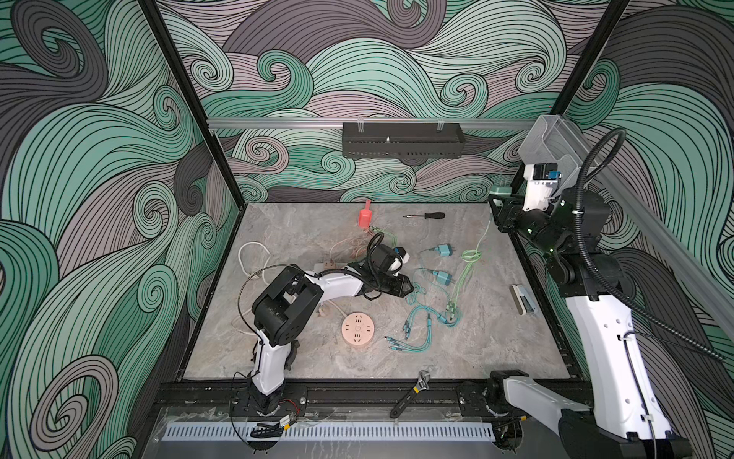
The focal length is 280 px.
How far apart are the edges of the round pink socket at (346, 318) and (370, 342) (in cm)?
10.5
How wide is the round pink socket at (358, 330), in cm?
10.4
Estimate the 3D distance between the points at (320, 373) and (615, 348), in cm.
67.5
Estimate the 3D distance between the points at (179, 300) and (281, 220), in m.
0.467
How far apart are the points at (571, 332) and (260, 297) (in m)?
0.966
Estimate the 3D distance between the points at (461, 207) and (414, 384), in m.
0.754
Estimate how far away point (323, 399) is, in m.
0.762
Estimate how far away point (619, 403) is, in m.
0.365
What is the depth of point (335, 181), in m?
1.180
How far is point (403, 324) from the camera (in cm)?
89.2
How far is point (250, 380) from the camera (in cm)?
64.2
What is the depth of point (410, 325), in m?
0.892
